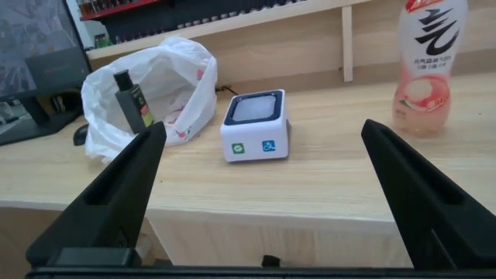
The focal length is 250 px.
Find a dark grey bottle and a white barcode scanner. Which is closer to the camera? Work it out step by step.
Dark grey bottle: pixel (132, 101), depth: about 54.1 cm
White barcode scanner: pixel (256, 126), depth: about 35.5 cm
Compare the depths: 35.5 < 54.1
Closer: white barcode scanner
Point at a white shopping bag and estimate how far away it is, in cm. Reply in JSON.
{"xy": [174, 89], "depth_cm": 70.9}
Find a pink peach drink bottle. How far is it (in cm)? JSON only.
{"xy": [428, 66], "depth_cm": 29.7}
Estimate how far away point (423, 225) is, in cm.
7.8
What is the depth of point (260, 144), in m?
0.363
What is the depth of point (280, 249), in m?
0.316
